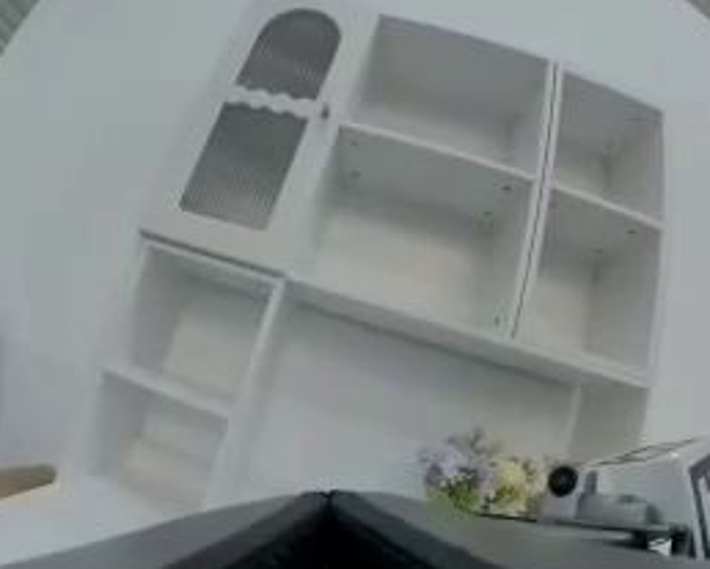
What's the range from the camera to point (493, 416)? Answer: 88.7cm
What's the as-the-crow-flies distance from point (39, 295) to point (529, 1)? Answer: 175.1cm
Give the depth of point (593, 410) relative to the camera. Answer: 82.3cm
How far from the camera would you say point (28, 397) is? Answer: 88.5cm
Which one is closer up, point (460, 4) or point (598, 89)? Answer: point (598, 89)
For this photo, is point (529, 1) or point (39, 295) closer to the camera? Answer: point (39, 295)
